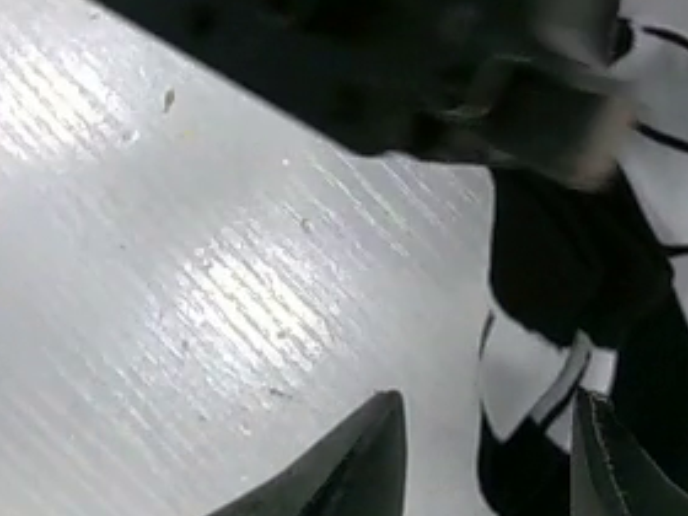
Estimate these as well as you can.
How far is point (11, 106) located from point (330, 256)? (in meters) Approximately 0.071 m.
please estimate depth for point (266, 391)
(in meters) Roughly 0.200 m from the viewpoint.
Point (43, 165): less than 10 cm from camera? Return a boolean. False
